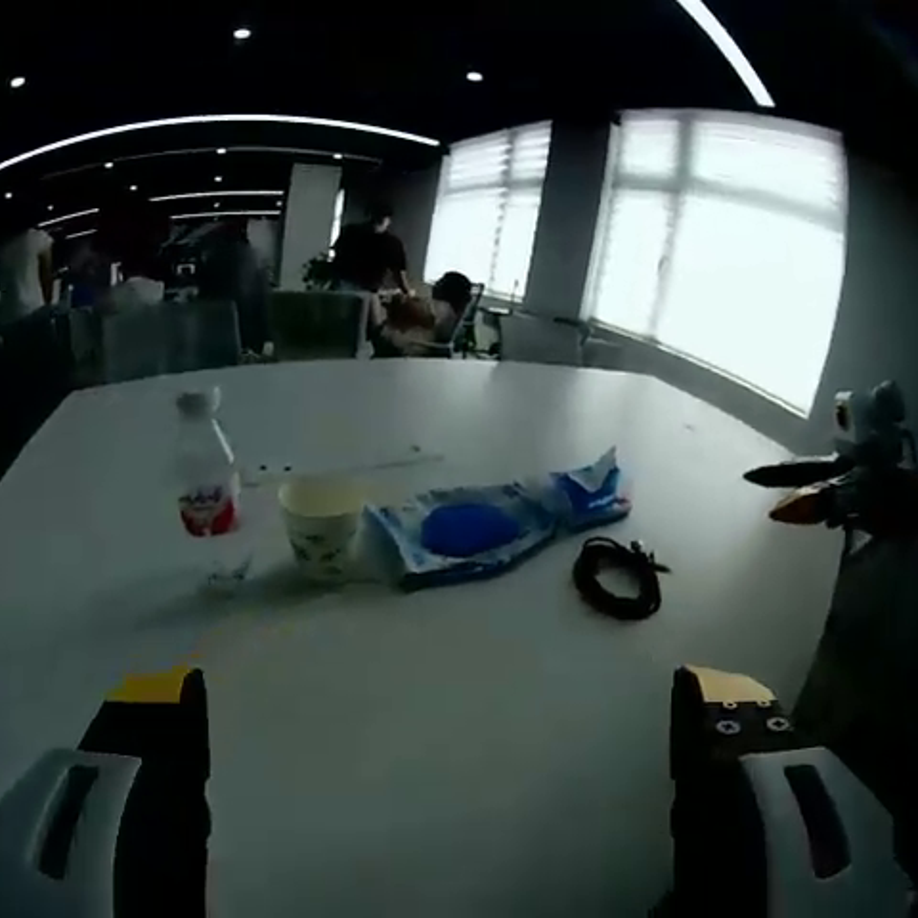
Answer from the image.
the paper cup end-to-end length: 9.2 cm
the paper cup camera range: 32.5 cm
